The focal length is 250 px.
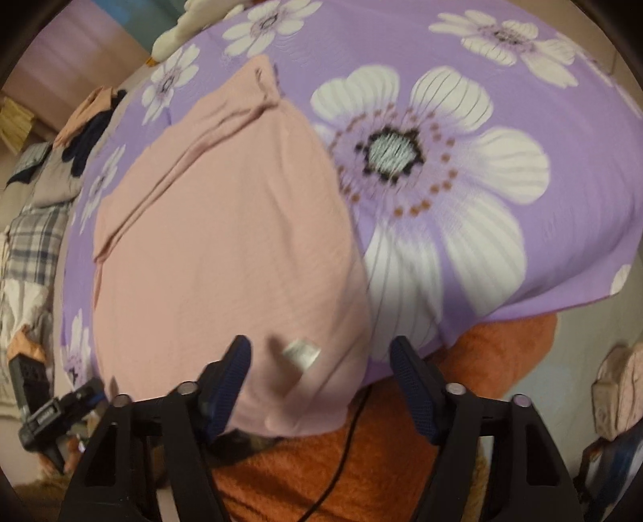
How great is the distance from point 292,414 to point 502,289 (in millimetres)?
142

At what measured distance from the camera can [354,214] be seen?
14.1cm

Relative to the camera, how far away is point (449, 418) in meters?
0.063

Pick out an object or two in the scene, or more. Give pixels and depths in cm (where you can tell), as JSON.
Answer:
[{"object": "plaid cloth", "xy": [32, 240]}, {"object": "small white label", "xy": [301, 353], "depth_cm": 13.3}, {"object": "orange fleece", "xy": [361, 461]}]

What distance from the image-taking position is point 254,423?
0.138 meters

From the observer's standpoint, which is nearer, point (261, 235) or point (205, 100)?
point (261, 235)

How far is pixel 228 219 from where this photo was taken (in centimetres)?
17.5

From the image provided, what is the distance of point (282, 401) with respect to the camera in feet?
0.431

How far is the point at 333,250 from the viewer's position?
0.138 m

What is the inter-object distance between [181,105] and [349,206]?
17.16 inches

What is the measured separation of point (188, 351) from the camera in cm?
16.0

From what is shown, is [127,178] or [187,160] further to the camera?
[127,178]

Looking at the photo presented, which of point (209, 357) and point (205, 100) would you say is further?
point (205, 100)

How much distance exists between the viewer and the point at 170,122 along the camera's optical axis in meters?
0.321

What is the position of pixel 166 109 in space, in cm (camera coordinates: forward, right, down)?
(36.1, -32.9, -35.6)

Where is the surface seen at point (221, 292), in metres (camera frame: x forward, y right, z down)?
(0.160, -0.068, 0.011)

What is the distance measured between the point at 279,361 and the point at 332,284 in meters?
0.054

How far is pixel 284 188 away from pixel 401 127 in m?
0.095
